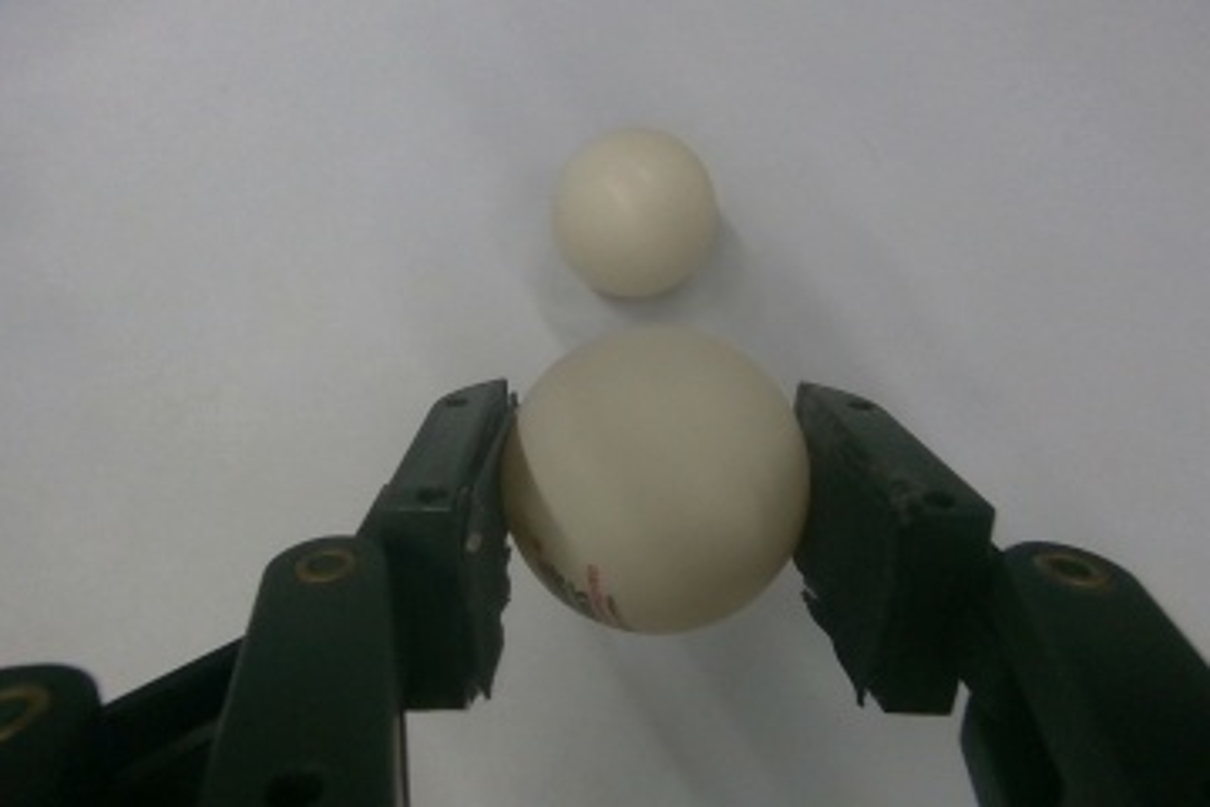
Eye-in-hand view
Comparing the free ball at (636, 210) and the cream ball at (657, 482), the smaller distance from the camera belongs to the cream ball.
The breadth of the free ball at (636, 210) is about 38 millimeters.
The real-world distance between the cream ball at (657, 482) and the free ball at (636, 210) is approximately 104 millimeters.
